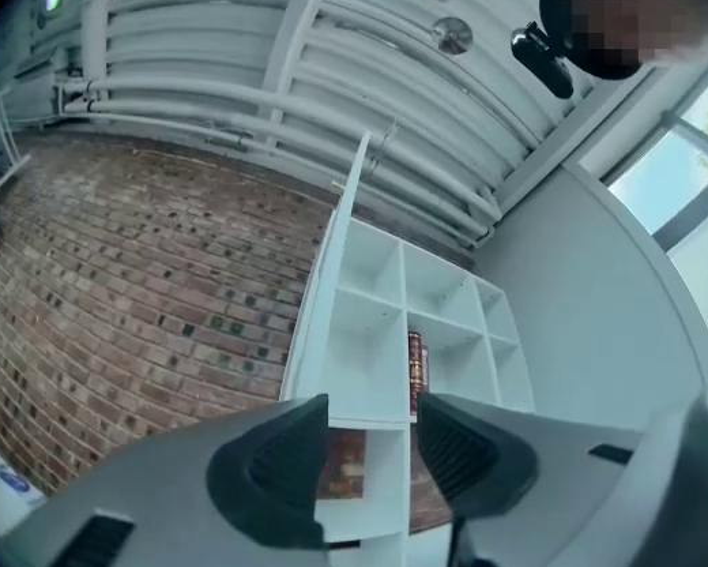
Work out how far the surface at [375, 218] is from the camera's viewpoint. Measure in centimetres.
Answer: approximately 140.0 cm
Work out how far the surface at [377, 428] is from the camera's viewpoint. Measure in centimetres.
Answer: approximately 41.7 cm
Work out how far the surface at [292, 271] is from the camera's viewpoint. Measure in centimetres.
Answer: approximately 91.4 cm
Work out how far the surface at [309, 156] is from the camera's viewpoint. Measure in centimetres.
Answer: approximately 123.0 cm
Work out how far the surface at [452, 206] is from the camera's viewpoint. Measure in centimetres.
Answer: approximately 128.6 cm
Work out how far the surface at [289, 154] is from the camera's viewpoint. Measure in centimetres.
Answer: approximately 117.0 cm
